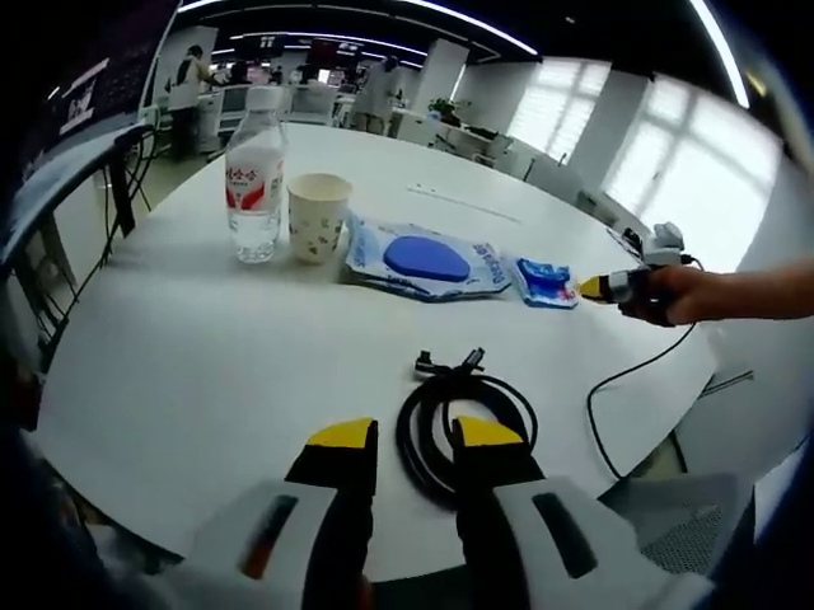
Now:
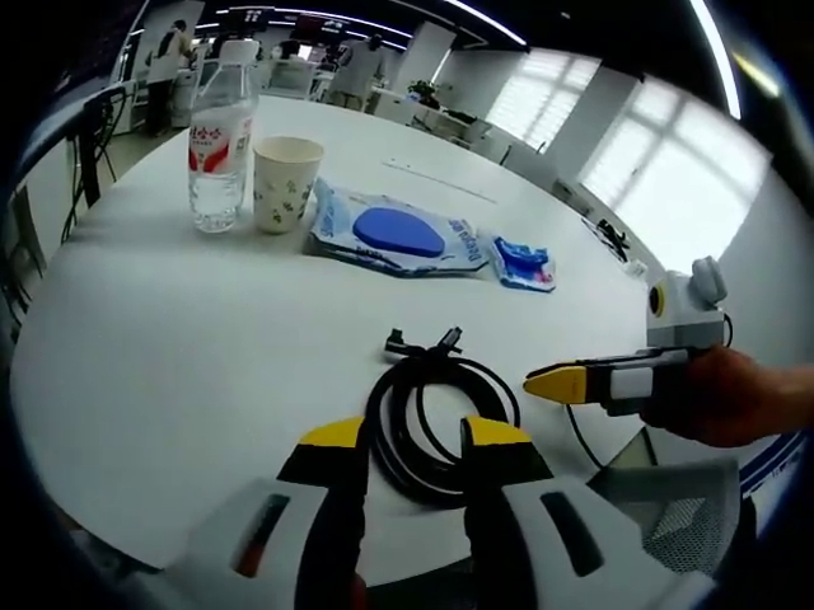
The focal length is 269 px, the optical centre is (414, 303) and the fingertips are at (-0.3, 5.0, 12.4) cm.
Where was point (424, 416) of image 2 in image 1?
[449, 428]
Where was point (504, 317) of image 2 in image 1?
[526, 335]
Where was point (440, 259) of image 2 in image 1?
[466, 283]
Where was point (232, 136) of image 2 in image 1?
[266, 177]
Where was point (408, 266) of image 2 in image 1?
[436, 291]
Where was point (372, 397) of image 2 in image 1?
[402, 411]
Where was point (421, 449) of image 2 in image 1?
[446, 458]
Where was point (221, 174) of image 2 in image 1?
[258, 211]
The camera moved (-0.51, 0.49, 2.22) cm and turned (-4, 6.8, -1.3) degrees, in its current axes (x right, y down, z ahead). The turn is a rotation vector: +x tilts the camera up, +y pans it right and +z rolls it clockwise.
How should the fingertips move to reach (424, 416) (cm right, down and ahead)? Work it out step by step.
In image 1: (449, 428)
Lens distortion: too large to triangulate
Estimated depth ≈ 16.8 cm
Right of the camera ≈ 0.7 cm
Down from the camera ≈ 7.6 cm
From the fingertips = (right, down, depth) − fingertips = (0.7, 7.6, 16.8) − (-0.3, 5.0, 12.4) = (1.0, 2.6, 4.4) cm
If I closed now, would that point be between the fingertips? no
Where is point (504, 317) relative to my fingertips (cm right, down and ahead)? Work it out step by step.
In image 1: (526, 335)
Lens distortion: too large to triangulate
Estimated depth ≈ 29.2 cm
Right of the camera ≈ 10.1 cm
Down from the camera ≈ 1.6 cm
From the fingertips = (right, down, depth) − fingertips = (10.1, 1.6, 29.2) − (-0.3, 5.0, 12.4) = (10.4, -3.4, 16.8) cm
If I closed now, would that point be between the fingertips? no
